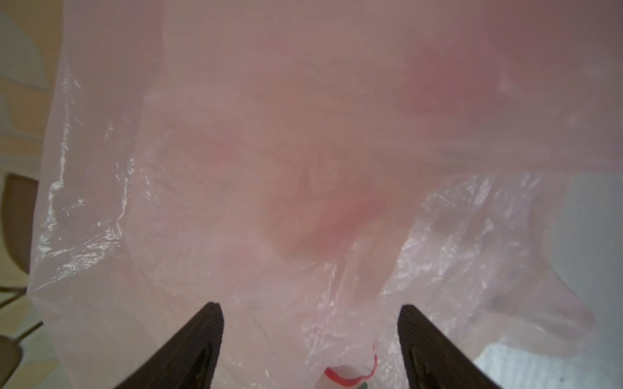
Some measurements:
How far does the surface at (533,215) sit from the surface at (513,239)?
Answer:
1.4 centimetres
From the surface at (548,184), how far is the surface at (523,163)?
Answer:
1.4 centimetres
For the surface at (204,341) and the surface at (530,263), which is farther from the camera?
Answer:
The surface at (530,263)
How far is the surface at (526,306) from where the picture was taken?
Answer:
10.9 centimetres
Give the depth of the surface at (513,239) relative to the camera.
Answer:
11.0 centimetres
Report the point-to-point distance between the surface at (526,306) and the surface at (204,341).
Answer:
15.1 centimetres
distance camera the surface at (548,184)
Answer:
10.3 centimetres
